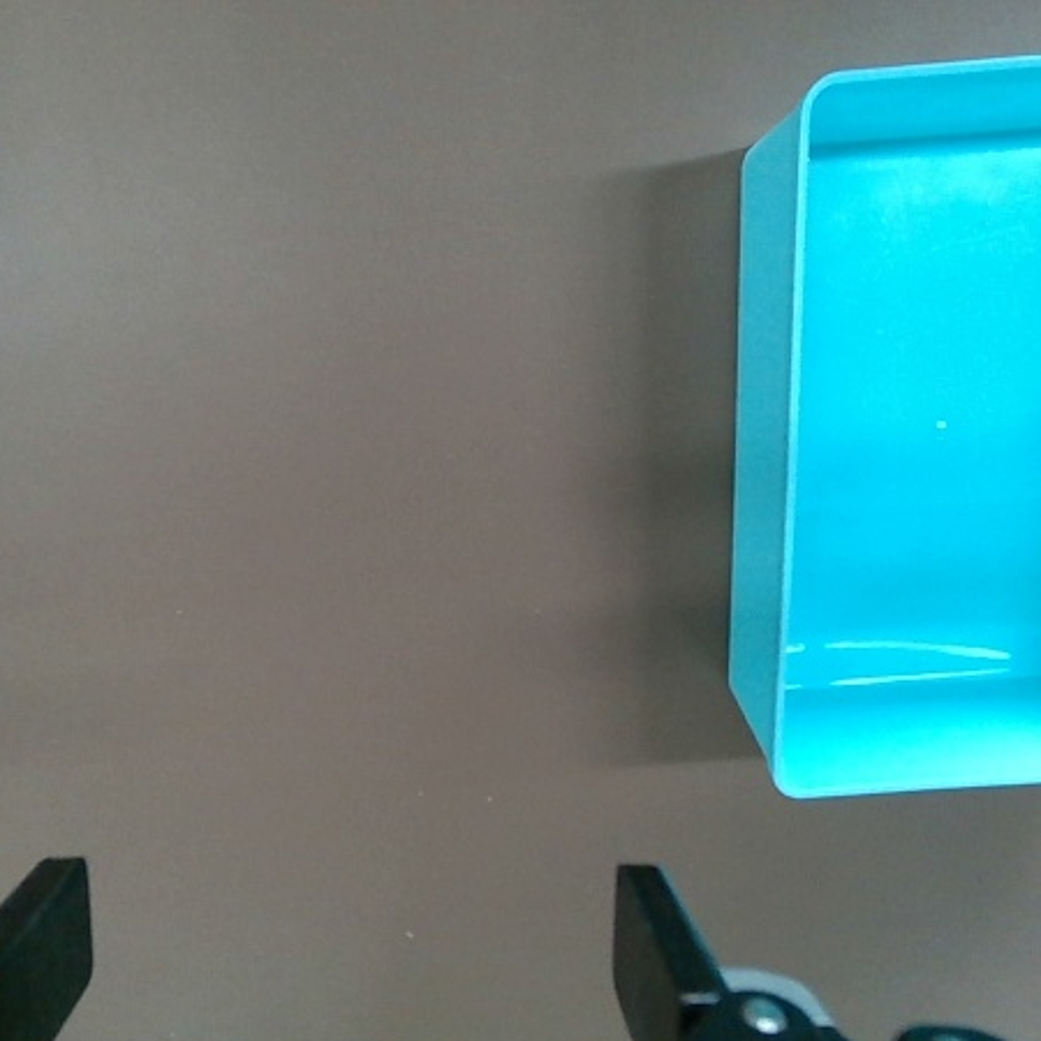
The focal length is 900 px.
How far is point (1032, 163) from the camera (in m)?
0.446
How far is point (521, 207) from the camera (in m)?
0.457
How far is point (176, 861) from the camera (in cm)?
56.5
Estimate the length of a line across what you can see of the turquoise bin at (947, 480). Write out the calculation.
Actual size ≈ 32.0 cm
Edge pixels: (941, 65), (941, 787)
Size in the image = 787 - 65 = 722 px
